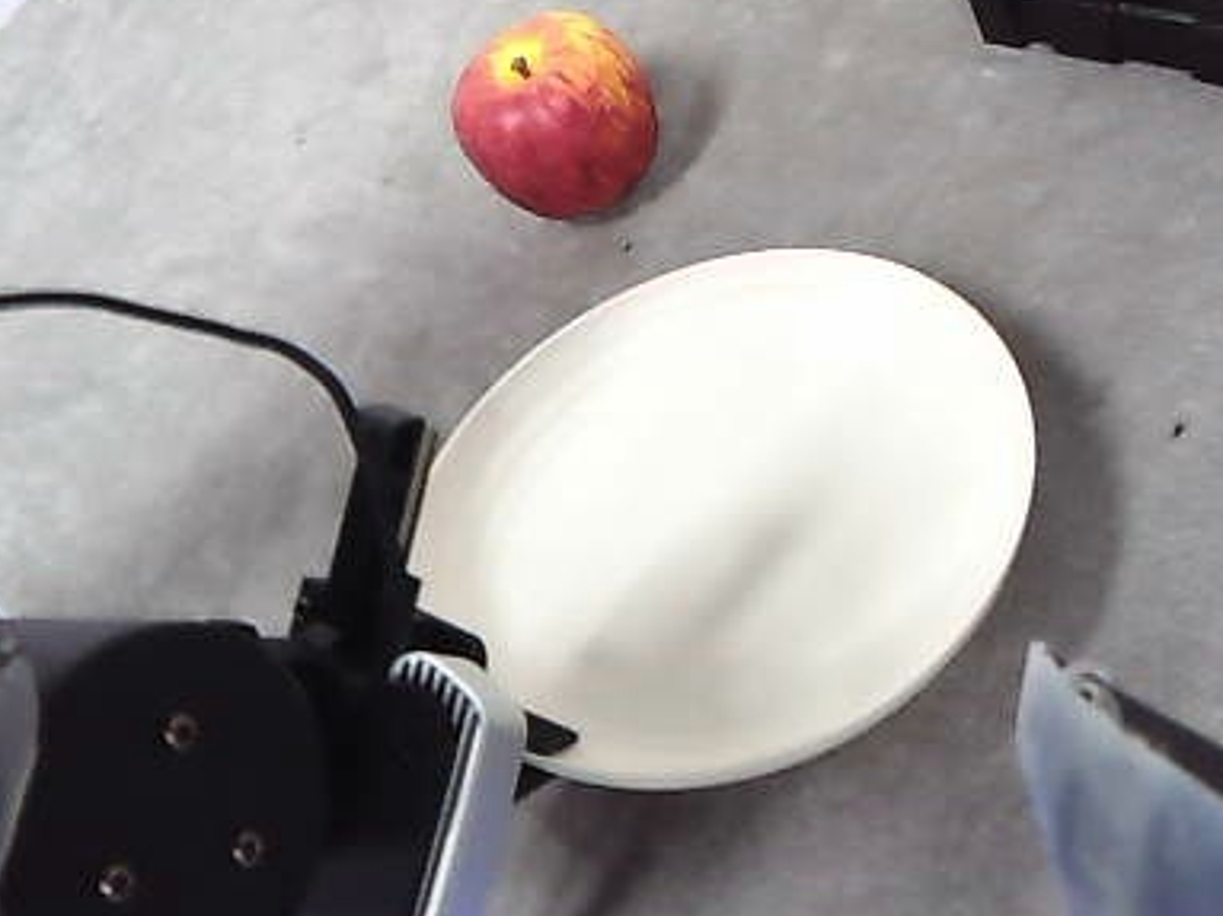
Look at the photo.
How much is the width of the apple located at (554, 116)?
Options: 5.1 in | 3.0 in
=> 3.0 in
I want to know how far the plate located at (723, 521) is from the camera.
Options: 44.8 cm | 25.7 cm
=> 44.8 cm
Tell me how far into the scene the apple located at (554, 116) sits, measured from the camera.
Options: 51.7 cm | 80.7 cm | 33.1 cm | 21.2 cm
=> 51.7 cm
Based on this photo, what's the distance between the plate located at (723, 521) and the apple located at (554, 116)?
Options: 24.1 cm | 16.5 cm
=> 16.5 cm
